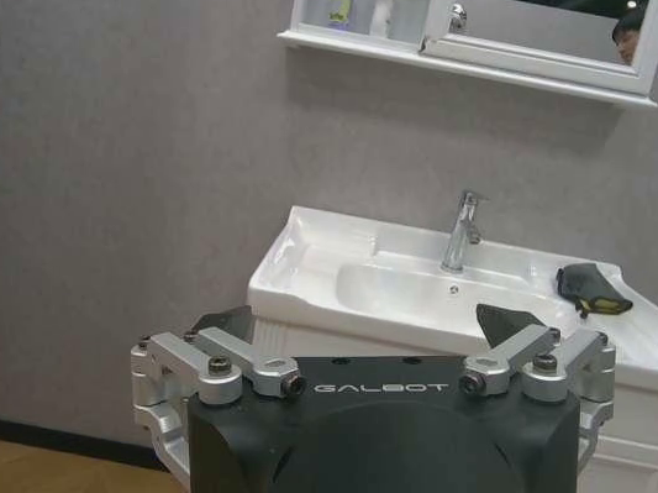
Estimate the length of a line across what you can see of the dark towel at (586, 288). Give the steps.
True span: about 13.5 cm
Edge pixels: (565, 267), (611, 314)
Span in the image = sqrt((611 - 565)^2 + (314 - 267)^2) = 66 px
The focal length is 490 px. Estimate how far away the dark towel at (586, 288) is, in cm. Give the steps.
Distance from the camera = focal length * true span / span in the image = 490 * 13.5 / 66 = 100.2 cm
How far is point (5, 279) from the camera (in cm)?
127.2
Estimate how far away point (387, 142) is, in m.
1.146
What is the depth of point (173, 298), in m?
1.252
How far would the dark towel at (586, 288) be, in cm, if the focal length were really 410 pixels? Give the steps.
Distance from the camera = focal length * true span / span in the image = 410 * 13.5 / 66 = 83.9 cm
